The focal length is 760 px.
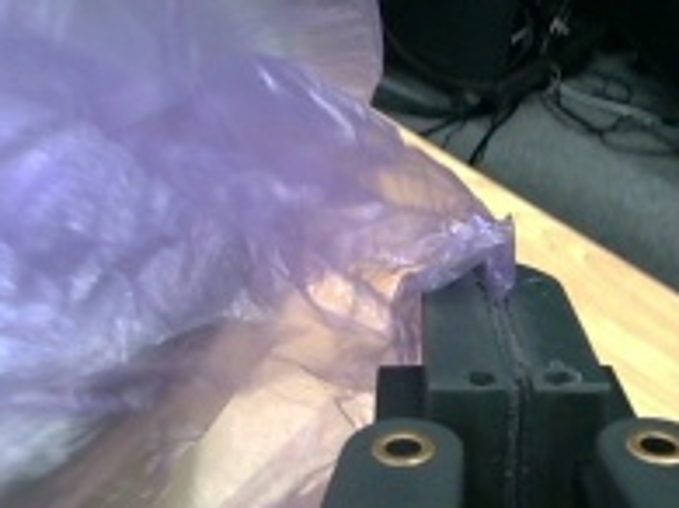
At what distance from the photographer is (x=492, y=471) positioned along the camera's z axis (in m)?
0.077

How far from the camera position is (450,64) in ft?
5.334

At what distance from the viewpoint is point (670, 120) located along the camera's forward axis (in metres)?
1.819

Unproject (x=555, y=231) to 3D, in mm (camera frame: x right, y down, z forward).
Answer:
(124, -13, 425)

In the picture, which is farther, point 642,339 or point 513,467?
point 642,339

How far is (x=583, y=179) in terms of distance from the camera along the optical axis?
1.622 metres

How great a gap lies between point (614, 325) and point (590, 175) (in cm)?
134.5

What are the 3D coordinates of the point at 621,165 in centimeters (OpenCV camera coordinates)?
(64.6, -20.3, 167.6)

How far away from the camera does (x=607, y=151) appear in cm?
171.0

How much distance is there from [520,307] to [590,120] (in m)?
1.840

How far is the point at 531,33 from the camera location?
1686 mm

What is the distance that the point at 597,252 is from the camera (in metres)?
0.414

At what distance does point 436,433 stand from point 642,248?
1.508 m

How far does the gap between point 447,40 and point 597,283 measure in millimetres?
1292

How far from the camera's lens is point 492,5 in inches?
59.56

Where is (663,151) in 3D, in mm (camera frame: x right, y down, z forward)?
(771, -245, 1734)

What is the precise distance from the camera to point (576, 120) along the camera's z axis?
179.8cm

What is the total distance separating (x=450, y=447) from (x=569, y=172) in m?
1.654
